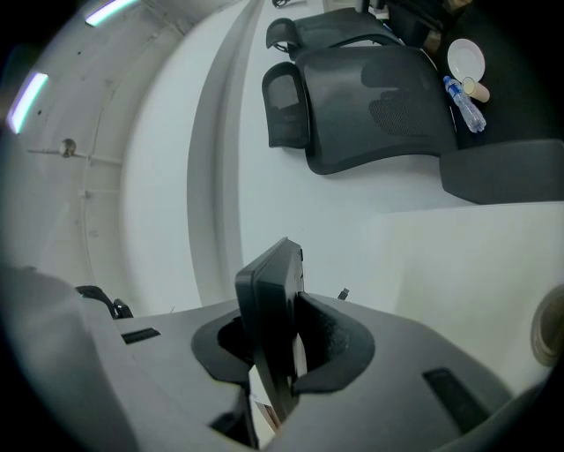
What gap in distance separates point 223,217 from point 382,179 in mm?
797

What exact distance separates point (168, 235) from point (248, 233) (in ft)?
1.54

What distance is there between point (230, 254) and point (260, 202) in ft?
1.13

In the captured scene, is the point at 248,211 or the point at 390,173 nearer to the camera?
the point at 390,173

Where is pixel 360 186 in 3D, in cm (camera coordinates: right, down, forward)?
(32.4, -15.9, 50.0)

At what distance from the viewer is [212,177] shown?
702 mm

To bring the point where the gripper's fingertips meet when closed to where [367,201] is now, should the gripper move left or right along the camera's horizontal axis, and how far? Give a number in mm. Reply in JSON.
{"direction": "right", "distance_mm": 357}

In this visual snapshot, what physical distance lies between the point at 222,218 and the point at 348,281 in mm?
715

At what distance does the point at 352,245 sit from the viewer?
52.1cm

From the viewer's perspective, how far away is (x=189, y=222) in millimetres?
596

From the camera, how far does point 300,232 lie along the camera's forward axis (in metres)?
0.59

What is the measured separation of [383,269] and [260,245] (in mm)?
580

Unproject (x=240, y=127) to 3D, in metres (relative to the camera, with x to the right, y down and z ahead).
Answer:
(-0.245, -0.553, 0.640)

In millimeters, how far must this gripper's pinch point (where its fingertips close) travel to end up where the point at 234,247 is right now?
654

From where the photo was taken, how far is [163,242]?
23.94 inches

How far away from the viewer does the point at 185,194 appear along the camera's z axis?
57.9 centimetres

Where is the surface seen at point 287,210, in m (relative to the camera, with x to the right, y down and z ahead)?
(0.020, -0.065, 0.602)

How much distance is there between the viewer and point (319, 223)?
568mm

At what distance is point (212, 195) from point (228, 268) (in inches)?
17.38

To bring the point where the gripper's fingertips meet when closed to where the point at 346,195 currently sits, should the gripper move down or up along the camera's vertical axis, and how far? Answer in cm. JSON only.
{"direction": "up", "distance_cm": 17.7}

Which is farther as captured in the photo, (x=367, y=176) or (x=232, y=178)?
(x=232, y=178)

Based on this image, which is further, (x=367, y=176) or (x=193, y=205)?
(x=193, y=205)

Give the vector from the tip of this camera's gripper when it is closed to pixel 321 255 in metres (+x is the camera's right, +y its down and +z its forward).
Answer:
(0.176, 0.084, 0.466)

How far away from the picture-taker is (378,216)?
48.0cm

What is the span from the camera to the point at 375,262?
493 mm
